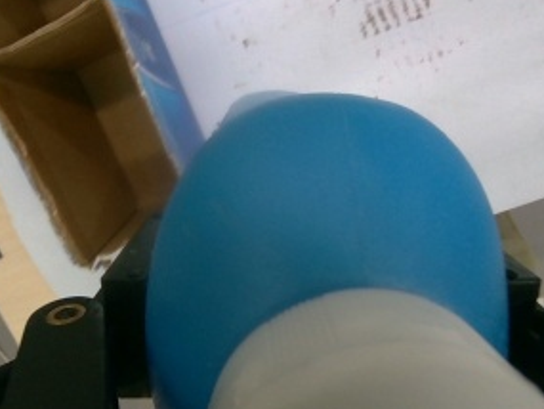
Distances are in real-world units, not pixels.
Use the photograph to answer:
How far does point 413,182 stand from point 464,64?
414 mm

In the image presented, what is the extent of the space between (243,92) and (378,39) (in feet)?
0.477

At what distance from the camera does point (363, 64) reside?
42.2 cm

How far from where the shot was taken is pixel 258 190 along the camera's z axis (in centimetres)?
7.3

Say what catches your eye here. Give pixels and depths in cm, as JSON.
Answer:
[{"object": "dark smudges", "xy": [394, 8], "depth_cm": 41.0}, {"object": "blue bottle", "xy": [333, 255], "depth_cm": 6.8}]

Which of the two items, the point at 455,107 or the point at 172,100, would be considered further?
the point at 455,107

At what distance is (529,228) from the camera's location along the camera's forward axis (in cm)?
119.8

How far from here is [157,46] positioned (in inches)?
14.37

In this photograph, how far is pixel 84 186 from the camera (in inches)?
13.47

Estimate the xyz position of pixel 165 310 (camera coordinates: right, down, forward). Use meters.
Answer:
(-0.019, 0.019, 0.074)

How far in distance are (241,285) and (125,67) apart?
401mm

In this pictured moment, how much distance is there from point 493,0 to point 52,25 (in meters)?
0.399

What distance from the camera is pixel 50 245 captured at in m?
0.463

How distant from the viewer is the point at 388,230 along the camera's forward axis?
70 mm

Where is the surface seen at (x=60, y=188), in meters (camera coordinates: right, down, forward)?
(-0.156, -0.012, 0.301)

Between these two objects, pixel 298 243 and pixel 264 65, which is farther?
pixel 264 65

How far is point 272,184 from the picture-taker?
73 millimetres

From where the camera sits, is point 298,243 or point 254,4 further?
point 254,4
